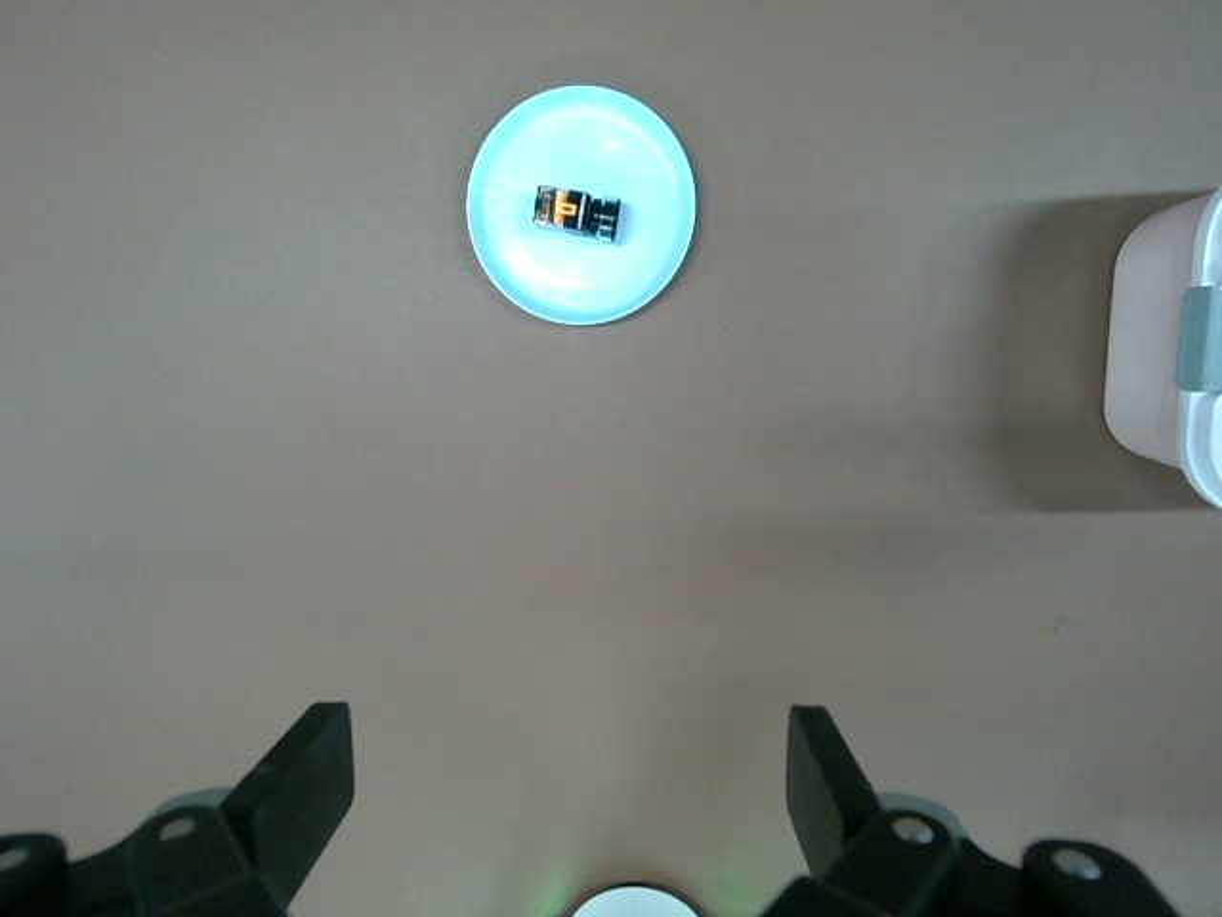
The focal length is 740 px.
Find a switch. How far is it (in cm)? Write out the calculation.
Location: (583, 213)
Endpoints: (536, 204), (617, 222)
Apparent size = √((617 − 536)² + (222 − 204)²) = 83 px
True size ≈ 6.6 cm
Depth = focal length × true size / apparent size = 740 × 6.6 / 83 = 58.8 cm
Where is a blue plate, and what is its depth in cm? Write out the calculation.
Location: (575, 295)
Endpoints: (581, 86), (581, 325)
Apparent size = 325 − 86 = 239 px
True size ≈ 18.6 cm
Depth = focal length × true size / apparent size = 740 × 18.6 / 239 = 57.6 cm
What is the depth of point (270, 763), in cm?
12.3
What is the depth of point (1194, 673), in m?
0.650
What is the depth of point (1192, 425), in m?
0.471
